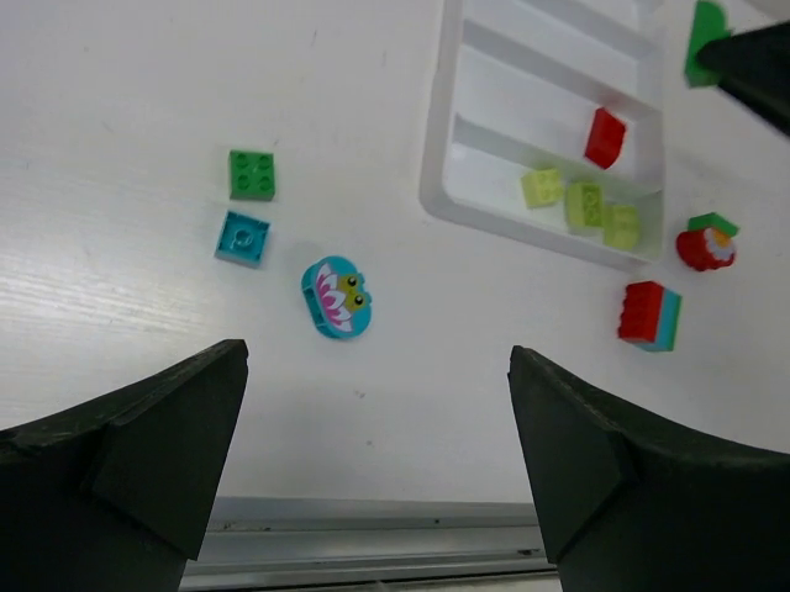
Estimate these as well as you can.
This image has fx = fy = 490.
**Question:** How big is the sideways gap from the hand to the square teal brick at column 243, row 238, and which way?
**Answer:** Left 10.6 centimetres.

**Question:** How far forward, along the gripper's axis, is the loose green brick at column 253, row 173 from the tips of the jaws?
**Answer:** 21.5 centimetres.

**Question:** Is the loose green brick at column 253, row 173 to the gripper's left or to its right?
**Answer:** Left.

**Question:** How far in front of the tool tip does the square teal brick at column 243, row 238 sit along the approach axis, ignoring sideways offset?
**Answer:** 17.7 centimetres.

